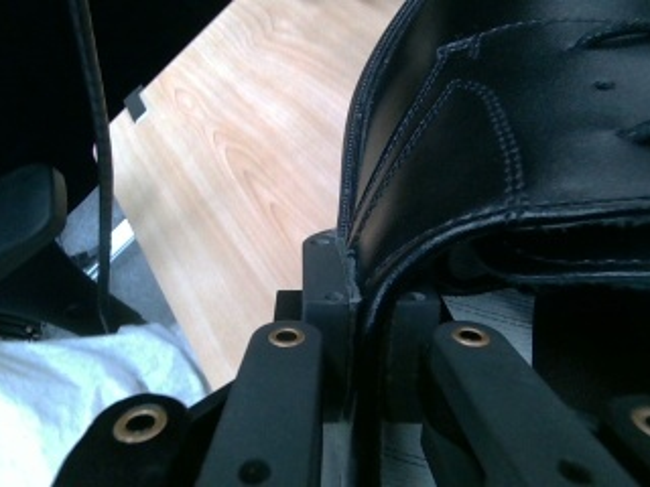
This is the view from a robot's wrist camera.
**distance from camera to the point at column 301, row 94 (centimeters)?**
40.7 cm

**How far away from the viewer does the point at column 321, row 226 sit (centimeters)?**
34.8 cm

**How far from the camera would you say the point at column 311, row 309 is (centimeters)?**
8.3 cm

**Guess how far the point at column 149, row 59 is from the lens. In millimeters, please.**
542 mm

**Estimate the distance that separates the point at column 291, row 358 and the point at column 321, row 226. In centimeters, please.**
28.0 cm

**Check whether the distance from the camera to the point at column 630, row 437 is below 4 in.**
Yes

